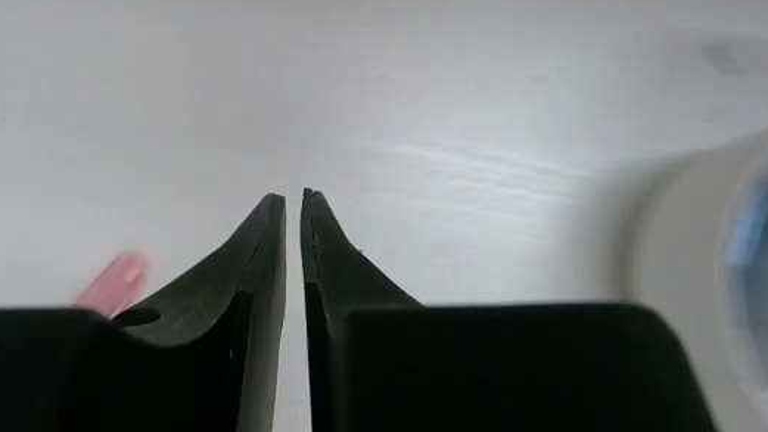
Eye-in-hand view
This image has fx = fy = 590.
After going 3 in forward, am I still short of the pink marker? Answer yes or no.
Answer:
no
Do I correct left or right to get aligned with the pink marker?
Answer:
My answer: left.
